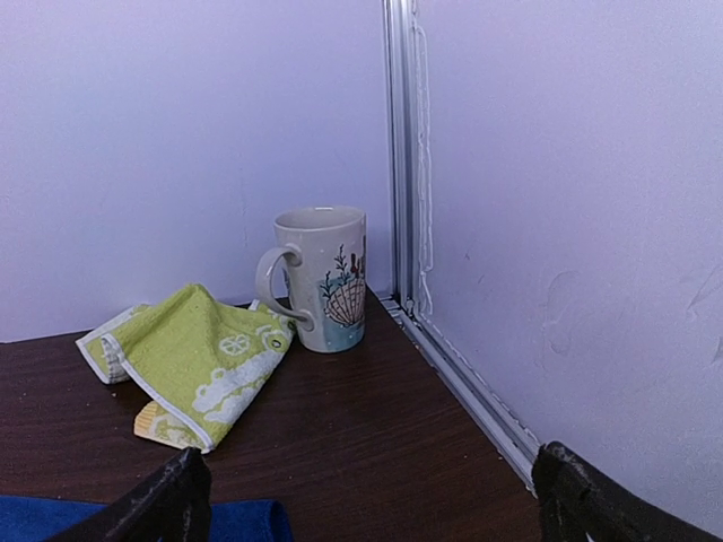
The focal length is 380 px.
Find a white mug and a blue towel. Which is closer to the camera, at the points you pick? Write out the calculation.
White mug: at (322, 239), depth ≈ 33.9 cm
Blue towel: at (262, 524), depth ≈ 19.8 cm
Comparison: 19.8 < 33.9
Closer to the camera: blue towel
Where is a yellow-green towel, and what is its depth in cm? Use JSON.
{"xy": [201, 355], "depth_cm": 33.0}
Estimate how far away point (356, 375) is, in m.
0.360
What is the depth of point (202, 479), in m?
0.088
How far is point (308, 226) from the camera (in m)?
0.410
